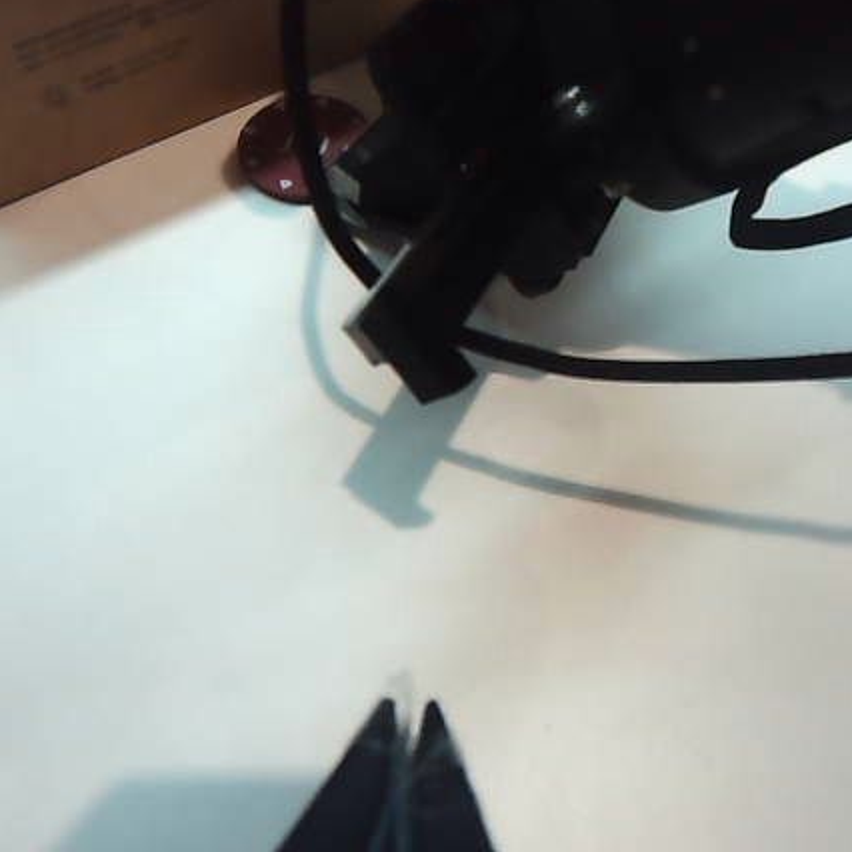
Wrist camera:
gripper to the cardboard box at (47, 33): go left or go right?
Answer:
left
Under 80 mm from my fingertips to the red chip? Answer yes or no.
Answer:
no
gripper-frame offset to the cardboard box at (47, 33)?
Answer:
99 mm left, 45 mm up, 165 mm forward
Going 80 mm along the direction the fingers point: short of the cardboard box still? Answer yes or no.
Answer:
yes
